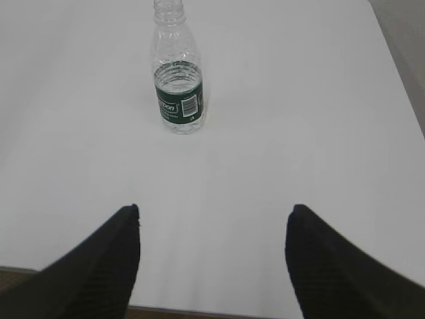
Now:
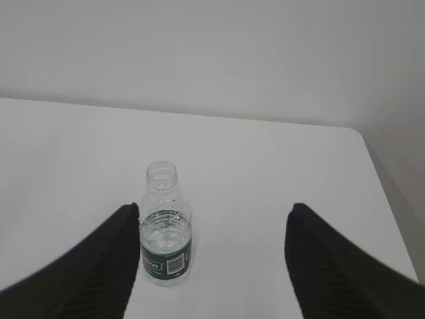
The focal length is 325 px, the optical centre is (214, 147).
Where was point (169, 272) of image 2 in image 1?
[184, 115]
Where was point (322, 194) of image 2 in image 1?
[329, 54]
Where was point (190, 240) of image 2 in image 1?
[201, 82]
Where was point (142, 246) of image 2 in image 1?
[157, 89]
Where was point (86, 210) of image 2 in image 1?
[101, 79]
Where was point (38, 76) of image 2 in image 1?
out of view
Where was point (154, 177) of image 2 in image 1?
[161, 7]
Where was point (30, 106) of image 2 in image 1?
out of view
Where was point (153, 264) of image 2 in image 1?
[169, 107]
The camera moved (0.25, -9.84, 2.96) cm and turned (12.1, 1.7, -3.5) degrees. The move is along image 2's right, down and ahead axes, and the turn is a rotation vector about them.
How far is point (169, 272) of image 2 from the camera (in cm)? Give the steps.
In image 1: (184, 115)
Lens distortion: small
With the camera's turn undone = (184, 115) rotated by (-12.1, -1.7, 3.5) degrees = (174, 182)
Shift in y = 182 − 272 = -90 px
Pixels from centre = 182 − 147 = 35 px
Depth = (focal length × move down − pixels from centre × move ahead) / shift = (325 × (-9.84) − 35 × 2.96) / (-90) = (-3198 − 103.6) / (-90) = -3301.6 / (-90) = 36.7 cm
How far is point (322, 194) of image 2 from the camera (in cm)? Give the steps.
In image 1: (329, 54)
Lens distortion: small
With the camera's turn undone = (329, 54) rotated by (-12.1, -1.7, 3.5) degrees = (318, 132)
Shift in y = 132 − 194 = -62 px
Pixels from centre = 132 − 147 = -15 px
Depth = (focal length × move down − pixels from centre × move ahead) / shift = (325 × (-9.84) − (-15) × 2.96) / (-62) = (-3198 − (-44.4)) / (-62) = -3153.6 / (-62) = 50.9 cm
